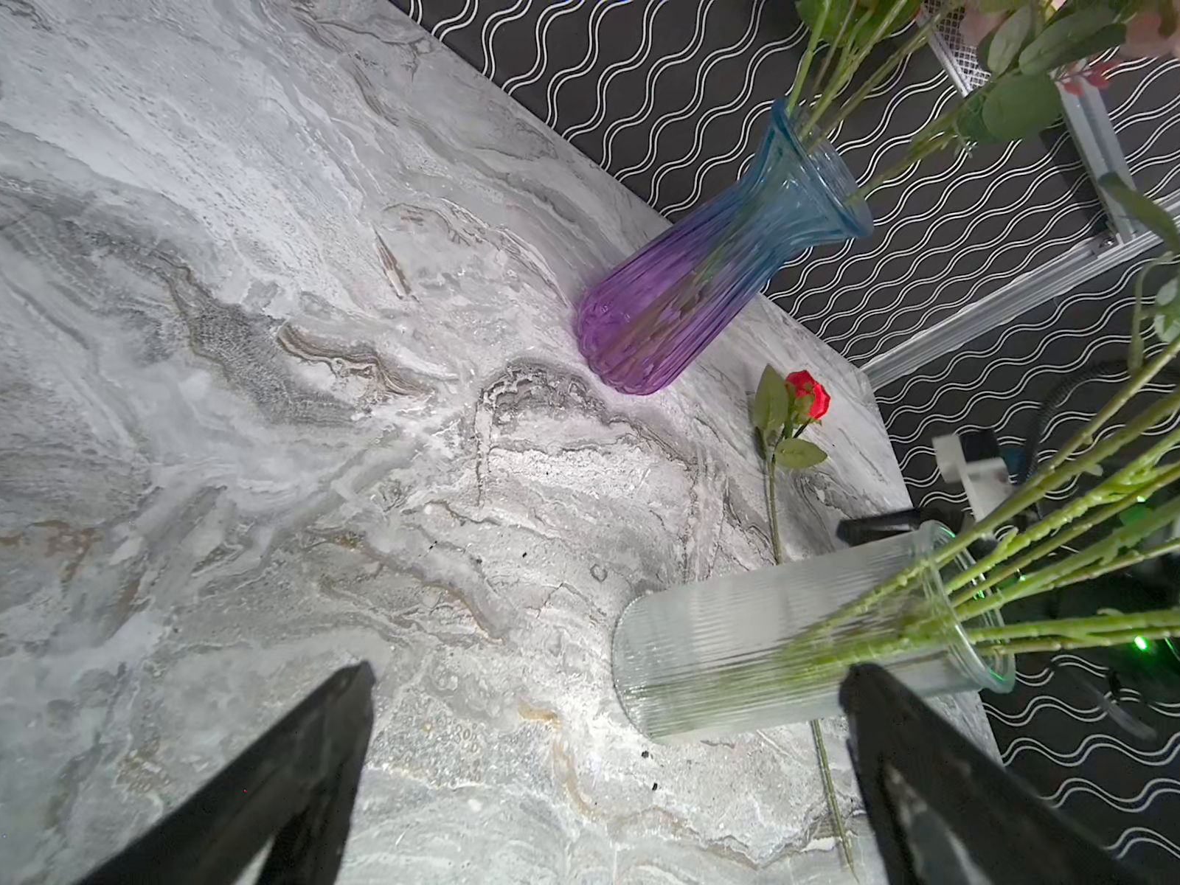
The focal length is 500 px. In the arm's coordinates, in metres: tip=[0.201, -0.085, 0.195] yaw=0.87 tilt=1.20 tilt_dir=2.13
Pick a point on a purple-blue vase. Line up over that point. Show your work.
Purple-blue vase: pixel (651, 315)
Going straight down, the gripper lands at: (334, 758)
Gap right in the picture ≈ 0.129 m
Gap up in the picture ≈ 0.269 m
Picture right, in the arm's axes = (cos(yaw), sin(yaw)) = (cos(0.87), sin(0.87)) = (0.645, 0.764)
Picture up, in the arm's axes = (-sin(yaw), cos(yaw)) = (-0.764, 0.645)
Move = gap right × picture right + gap up × picture up = 0.129 × (0.645, 0.764) + 0.269 × (-0.764, 0.645) = (-0.122, 0.272) m
Target = tip + move = (0.201, -0.085) + (-0.122, 0.272) = (0.079, 0.187) m
Distance to move = √((-0.122)² + 0.272²) = 0.298 m
Lined up before the move (within 0.02 m)? 0.298 ≥ 0.02, so no
